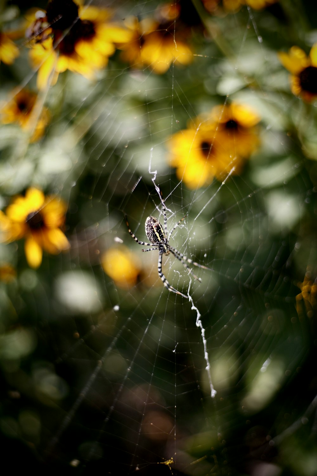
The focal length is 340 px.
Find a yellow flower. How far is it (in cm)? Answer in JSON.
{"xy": [78, 46], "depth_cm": 20.5}
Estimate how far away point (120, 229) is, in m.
0.294
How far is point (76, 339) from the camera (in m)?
0.306
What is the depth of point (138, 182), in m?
0.265
